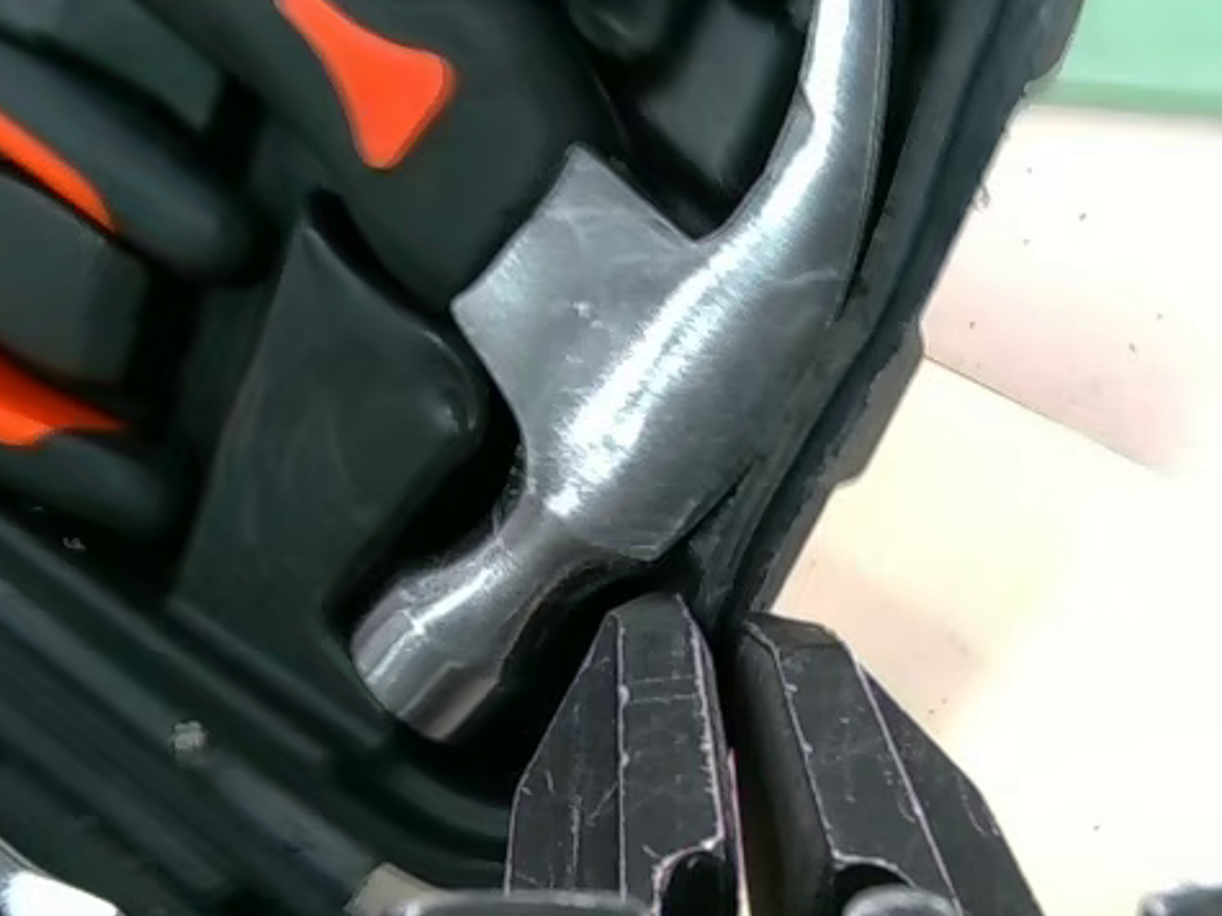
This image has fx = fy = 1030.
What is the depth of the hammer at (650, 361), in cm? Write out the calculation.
Real span ≈ 3.1 cm
Edge pixels: (503, 250), (761, 446)
Span in the image = √((761 − 503)² + (446 − 250)²) = 324 px
Depth = focal length × real span ÷ span in the image = 1030 × 3.1 ÷ 324 = 9.9 cm
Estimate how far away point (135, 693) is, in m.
0.136
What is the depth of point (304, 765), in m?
0.134
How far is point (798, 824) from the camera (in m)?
0.069
